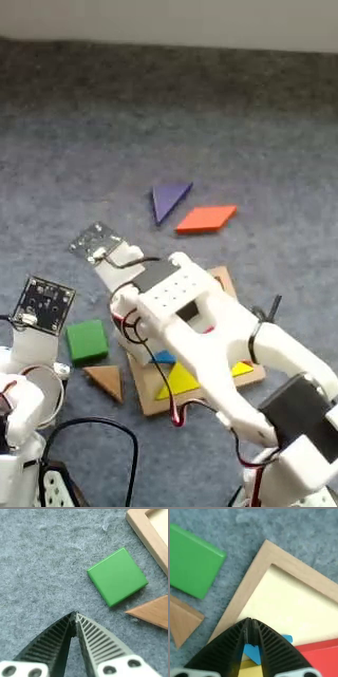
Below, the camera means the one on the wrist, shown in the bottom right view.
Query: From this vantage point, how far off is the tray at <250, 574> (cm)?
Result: 10.0 cm.
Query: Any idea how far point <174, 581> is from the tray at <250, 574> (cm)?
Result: 4.8 cm.
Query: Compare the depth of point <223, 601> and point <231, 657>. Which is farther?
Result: Point <223, 601>.
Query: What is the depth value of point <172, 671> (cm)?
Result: 7.2 cm.
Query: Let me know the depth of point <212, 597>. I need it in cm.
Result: 11.7 cm.
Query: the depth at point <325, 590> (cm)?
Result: 10.3 cm.
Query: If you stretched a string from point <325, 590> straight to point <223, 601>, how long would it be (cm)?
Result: 7.1 cm.
